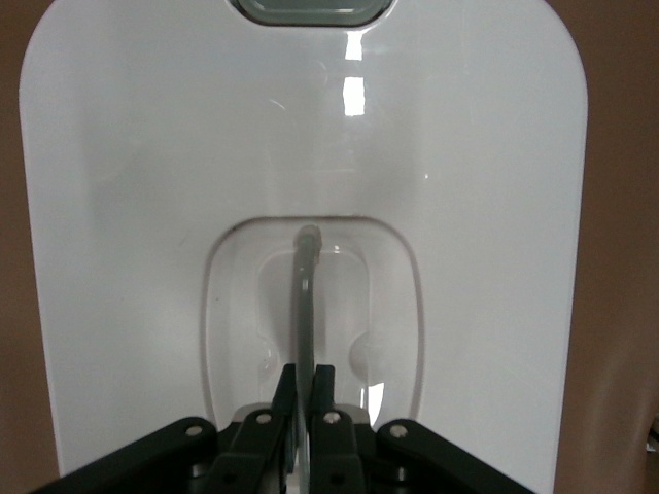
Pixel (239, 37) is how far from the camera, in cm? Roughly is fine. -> 15 cm
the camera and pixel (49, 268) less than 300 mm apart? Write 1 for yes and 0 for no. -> 1
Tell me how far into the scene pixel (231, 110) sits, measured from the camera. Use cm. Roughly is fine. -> 15 cm
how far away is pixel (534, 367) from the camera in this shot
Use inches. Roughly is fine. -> 7 in
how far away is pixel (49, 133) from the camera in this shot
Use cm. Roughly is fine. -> 15 cm
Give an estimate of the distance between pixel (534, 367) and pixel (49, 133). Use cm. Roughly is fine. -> 22 cm
